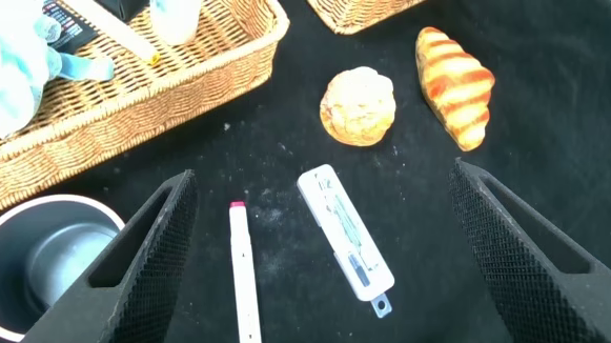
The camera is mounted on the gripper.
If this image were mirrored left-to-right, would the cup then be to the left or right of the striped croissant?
right

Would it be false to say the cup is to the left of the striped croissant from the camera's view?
no

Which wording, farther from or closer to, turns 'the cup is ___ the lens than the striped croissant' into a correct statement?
closer to

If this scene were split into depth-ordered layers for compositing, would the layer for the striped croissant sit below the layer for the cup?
yes

